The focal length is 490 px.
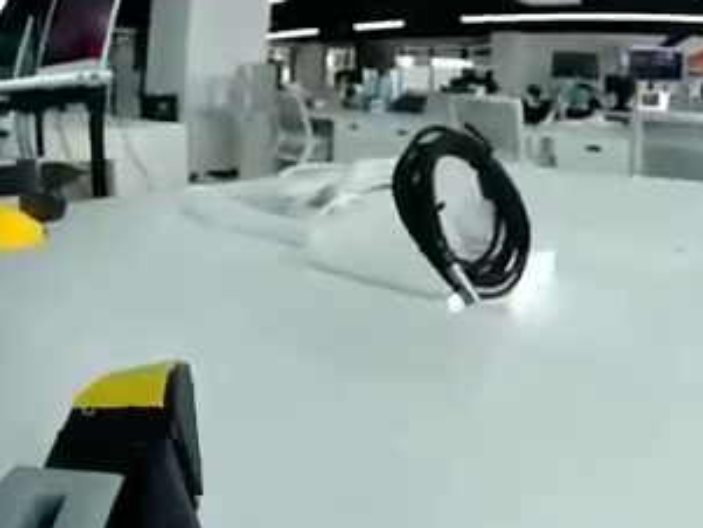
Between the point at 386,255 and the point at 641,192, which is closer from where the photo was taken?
the point at 386,255

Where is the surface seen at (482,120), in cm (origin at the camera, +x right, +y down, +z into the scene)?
(65.9, -73.0, 237.3)

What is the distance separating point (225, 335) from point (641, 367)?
0.26 m

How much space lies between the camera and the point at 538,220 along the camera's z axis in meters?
0.64

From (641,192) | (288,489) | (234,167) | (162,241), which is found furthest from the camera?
(234,167)

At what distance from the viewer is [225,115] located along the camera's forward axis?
4.58m

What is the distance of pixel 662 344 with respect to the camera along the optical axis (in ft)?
0.94

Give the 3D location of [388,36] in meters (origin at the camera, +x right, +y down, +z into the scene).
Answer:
(0.319, -2.328, 4.704)

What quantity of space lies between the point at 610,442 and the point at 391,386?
11.8cm

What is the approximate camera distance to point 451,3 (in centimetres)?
432.7

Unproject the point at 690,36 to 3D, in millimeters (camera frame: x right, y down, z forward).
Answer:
(3208, -2125, 3544)

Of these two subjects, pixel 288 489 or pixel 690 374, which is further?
pixel 690 374

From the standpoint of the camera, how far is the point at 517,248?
0.30 metres

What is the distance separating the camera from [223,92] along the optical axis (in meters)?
4.55

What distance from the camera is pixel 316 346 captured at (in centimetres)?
31.2

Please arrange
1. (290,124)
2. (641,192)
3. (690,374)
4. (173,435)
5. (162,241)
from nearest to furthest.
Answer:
(173,435) < (690,374) < (162,241) < (641,192) < (290,124)

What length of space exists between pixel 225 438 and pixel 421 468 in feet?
0.29

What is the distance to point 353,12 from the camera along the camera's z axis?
4.76 metres

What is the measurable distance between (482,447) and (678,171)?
59.96 inches

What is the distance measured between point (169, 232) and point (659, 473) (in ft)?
1.71

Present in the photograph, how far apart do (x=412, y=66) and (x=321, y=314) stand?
478.9 cm

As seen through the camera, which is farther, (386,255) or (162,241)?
(162,241)

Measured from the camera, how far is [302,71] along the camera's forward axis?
516.5cm
